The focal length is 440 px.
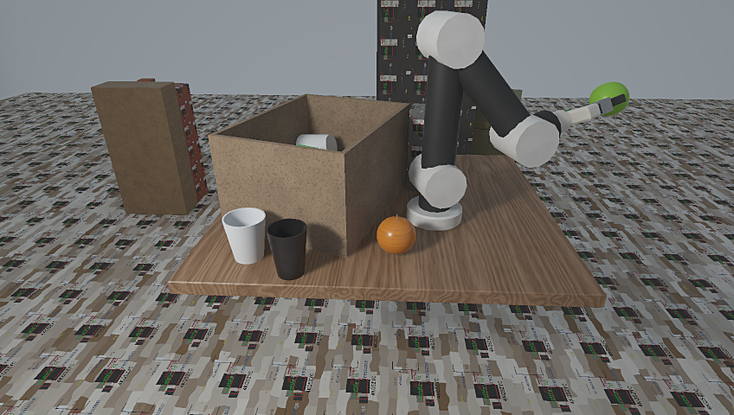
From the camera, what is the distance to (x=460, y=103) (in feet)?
2.926

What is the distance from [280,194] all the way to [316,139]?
0.320 metres

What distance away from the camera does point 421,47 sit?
0.875m

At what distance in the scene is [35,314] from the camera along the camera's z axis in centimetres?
184.1

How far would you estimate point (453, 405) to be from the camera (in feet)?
4.722

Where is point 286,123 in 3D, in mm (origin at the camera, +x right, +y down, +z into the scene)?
(-206, -217, 1131)

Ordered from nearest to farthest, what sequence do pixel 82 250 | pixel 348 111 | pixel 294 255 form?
1. pixel 294 255
2. pixel 348 111
3. pixel 82 250

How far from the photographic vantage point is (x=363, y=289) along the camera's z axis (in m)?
0.798

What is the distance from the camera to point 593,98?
1.006 meters

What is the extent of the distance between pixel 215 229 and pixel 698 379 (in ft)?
5.510

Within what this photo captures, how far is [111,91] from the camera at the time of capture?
90.66 inches

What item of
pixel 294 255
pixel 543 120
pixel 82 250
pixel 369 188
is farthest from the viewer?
pixel 82 250

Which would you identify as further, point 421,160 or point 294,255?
point 421,160

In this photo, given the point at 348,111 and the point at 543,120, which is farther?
the point at 348,111

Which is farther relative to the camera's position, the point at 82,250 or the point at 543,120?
the point at 82,250

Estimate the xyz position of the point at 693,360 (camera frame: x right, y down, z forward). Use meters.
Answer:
(1.194, 0.561, 1.609)

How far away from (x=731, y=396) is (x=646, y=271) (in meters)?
0.729

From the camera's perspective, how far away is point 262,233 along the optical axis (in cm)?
85.3

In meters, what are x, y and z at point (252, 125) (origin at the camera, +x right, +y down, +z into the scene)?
(-0.260, -0.185, 0.997)

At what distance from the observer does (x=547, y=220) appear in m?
1.019

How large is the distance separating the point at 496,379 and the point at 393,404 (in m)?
0.379

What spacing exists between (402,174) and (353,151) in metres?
0.363

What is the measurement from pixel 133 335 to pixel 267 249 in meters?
1.158
